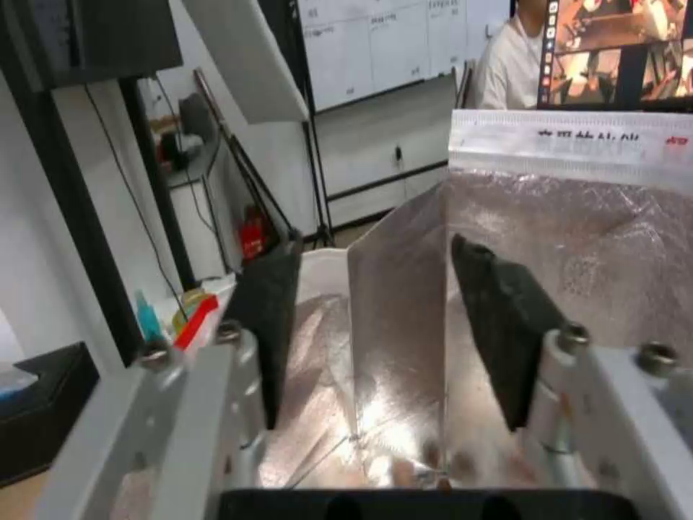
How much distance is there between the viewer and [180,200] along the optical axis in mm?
1599

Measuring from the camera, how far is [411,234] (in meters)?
0.279

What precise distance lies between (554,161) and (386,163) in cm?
282.2

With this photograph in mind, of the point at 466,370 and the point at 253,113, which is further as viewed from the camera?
the point at 253,113

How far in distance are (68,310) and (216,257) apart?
106.6 centimetres

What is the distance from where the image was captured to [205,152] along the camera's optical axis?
204.2cm

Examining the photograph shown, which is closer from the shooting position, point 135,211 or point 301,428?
point 301,428

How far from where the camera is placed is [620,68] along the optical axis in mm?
992

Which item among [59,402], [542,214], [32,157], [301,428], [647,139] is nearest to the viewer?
[647,139]

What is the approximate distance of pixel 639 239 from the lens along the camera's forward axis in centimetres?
22.9

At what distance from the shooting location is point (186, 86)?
2.393m

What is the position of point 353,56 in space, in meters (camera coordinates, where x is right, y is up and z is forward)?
(0.038, 1.113, 2.560)

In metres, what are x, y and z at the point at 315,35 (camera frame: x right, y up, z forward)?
(-0.227, 1.185, 2.460)

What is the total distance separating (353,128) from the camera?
2.850m

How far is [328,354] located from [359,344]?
26mm

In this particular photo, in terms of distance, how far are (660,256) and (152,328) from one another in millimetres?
1007

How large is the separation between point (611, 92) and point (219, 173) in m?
1.907

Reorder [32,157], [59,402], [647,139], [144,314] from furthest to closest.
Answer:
[144,314] > [32,157] > [59,402] > [647,139]

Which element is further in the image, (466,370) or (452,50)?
(452,50)

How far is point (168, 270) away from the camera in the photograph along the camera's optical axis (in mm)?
1284

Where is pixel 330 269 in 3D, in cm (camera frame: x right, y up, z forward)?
(-1.2, -0.5, 25.4)

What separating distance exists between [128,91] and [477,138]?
1.187 m

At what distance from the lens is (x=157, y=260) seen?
1212 mm
